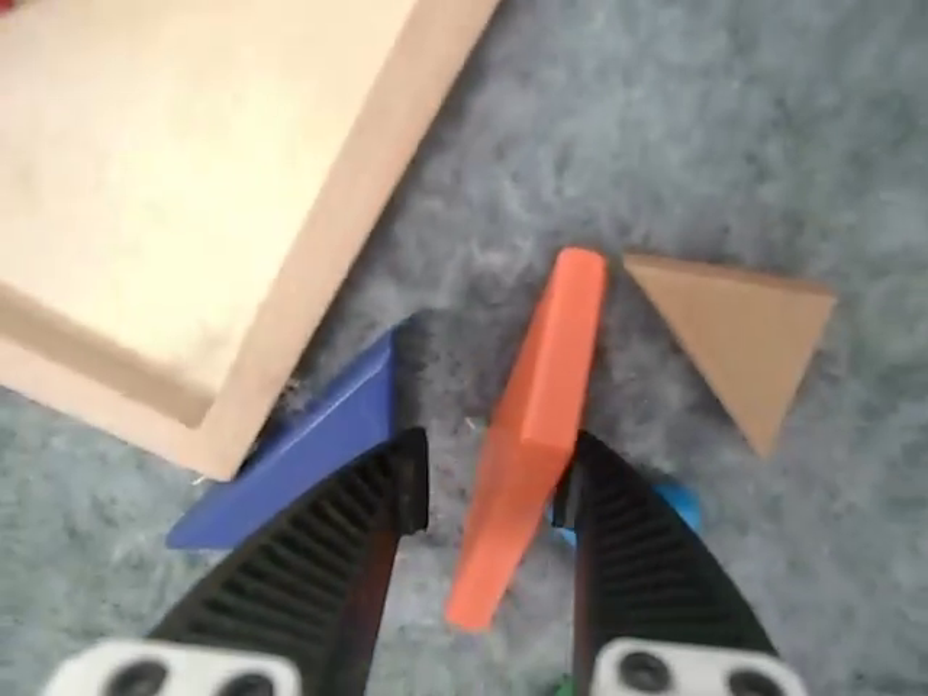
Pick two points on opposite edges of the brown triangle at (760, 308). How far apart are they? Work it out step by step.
True span ≈ 2.3 cm
Edge pixels: (690, 359), (801, 280)
Span in pixels = sqrt((801 - 690)^2 + (359 - 280)^2) = 136 px
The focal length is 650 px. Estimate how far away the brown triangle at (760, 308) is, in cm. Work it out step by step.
Distance from the camera = focal length * true span / span in pixels = 650 * 2.3 / 136 = 11.0 cm
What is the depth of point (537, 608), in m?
0.152
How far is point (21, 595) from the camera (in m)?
0.153
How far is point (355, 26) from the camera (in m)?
0.099
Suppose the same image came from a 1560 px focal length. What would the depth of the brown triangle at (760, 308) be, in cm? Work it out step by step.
Distance from the camera = focal length * true span / span in pixels = 1560 * 2.3 / 136 = 26.4 cm
